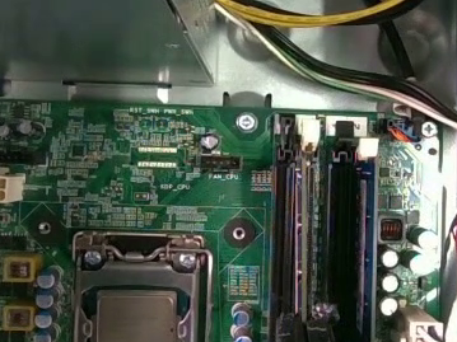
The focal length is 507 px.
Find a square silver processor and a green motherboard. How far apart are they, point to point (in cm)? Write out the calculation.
Square silver processor: pixel (136, 329), depth ≈ 18.9 cm
Green motherboard: pixel (187, 158), depth ≈ 19.8 cm
Gap in the image plane ≈ 6.7 cm
Depth gap = 19.8 - 18.9 = 0.9 cm
Total distance = √(gap in the image plane² + depth gap²) = √(6.7² + 0.9²) = 6.8 cm
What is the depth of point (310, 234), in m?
0.192
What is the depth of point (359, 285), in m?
0.184
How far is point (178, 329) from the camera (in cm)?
19.0
